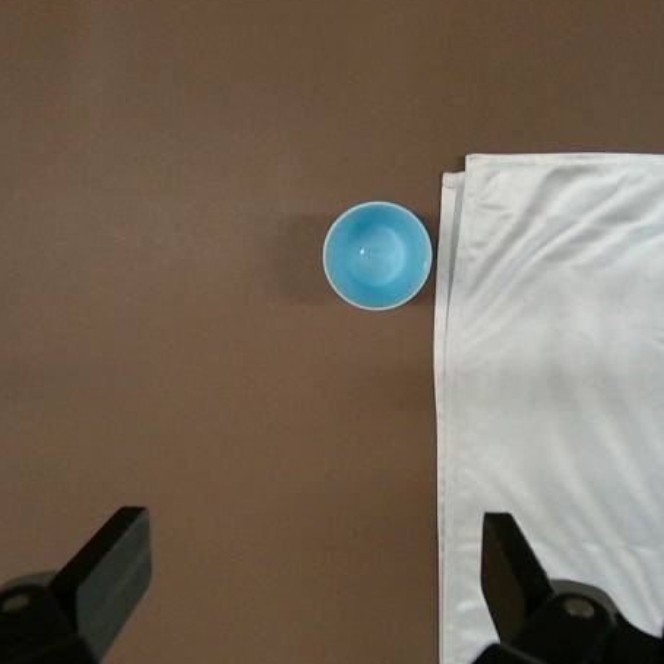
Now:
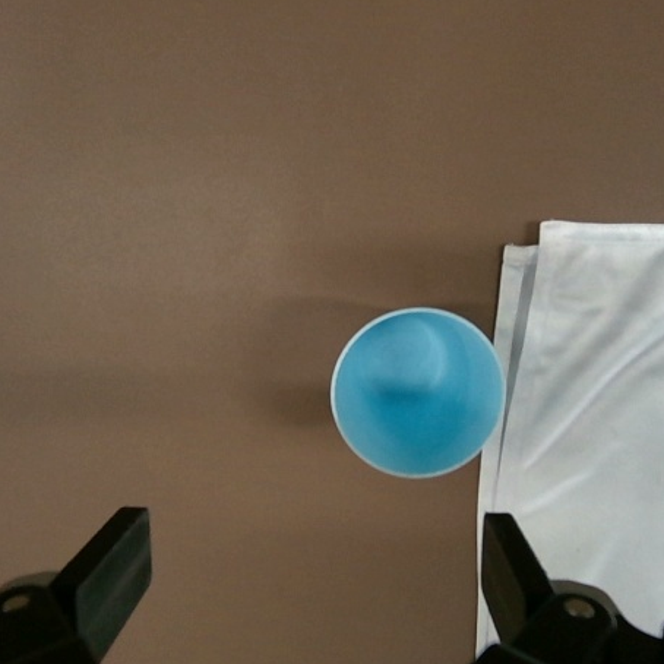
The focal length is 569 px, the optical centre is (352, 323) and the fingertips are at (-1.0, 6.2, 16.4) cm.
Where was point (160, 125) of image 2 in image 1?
[207, 101]
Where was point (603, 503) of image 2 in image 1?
[520, 353]
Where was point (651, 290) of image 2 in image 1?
[545, 199]
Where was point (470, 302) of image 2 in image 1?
[421, 213]
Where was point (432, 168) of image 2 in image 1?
[391, 122]
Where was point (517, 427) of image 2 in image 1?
[457, 299]
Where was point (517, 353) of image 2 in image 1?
[454, 247]
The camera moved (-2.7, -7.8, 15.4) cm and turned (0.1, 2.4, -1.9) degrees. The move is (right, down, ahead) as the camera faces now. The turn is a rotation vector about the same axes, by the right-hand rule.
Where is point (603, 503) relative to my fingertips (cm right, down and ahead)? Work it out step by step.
Match in image 1: (520, 353)
Lens distortion: small
With the camera's turn undone = (520, 353) rotated by (-0.1, -2.4, 1.9) degrees = (493, 359)
Shift in y = 359 - 503 = -144 px
Pixels from centre = 359 - 323 = 36 px
Depth = (focal length × move down - pixels from centre × move ahead) / shift = (569 × (-7.8) - 36 × 15.4) / (-144) = (-4438.2 - 554.4) / (-144) = -4992.6 / (-144) = 34.7 cm
Right of the camera ≈ 15.4 cm
Down from the camera ≈ 11.1 cm
Offset = (right, down, depth) - fingertips = (15.4, 11.1, 34.7) - (-1.0, 6.2, 16.4) = (16.4, 4.9, 18.3) cm
Between the fingers? no
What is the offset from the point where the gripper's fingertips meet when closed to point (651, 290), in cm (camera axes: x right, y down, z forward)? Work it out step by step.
Match in image 1: (545, 199)
Lens distortion: small
With the camera's turn undone = (545, 199) rotated by (-0.1, -2.4, 1.9) degrees = (523, 208)
Shift in x = 523 - 651 = -128 px
Pixels from centre = 523 - 352 = 171 px
Depth = (focal length × move right - pixels from centre × move ahead) / shift = (569 × (-2.7) - 171 × 15.4) / (-128) = (-1536.3 - 2633.4) / (-128) = -4169.7 / (-128) = 32.6 cm
Right of the camera ≈ 17.3 cm
Down from the camera ≈ -1.9 cm
Offset = (right, down, depth) - fingertips = (17.3, -1.9, 32.6) - (-1.0, 6.2, 16.4) = (18.3, -8.1, 16.2) cm
Between the fingers? no
